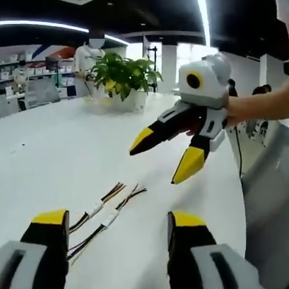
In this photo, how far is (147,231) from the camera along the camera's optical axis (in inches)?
7.21

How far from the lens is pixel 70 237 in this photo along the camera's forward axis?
0.150 meters

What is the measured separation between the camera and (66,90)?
2.920 meters

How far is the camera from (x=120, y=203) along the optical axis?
0.226m

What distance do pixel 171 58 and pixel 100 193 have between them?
5.517 m

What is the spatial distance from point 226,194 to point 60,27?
5191 mm

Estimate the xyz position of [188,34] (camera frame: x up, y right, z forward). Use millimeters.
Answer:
(3617, 1660, 3830)

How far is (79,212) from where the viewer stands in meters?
0.194

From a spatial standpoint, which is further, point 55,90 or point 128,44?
point 128,44

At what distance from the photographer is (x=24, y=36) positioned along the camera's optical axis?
2.549 metres

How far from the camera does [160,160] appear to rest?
36.5 cm

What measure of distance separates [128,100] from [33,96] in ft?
7.233

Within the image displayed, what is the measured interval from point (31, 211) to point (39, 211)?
0.052ft

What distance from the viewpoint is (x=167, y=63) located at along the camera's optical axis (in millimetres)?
4779

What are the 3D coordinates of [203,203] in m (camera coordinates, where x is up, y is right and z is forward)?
(-0.105, 0.109, 0.239)

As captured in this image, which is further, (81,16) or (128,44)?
(128,44)

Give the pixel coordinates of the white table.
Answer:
[1, 179]

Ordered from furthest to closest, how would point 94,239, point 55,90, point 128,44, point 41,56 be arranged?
point 128,44 > point 41,56 > point 55,90 > point 94,239
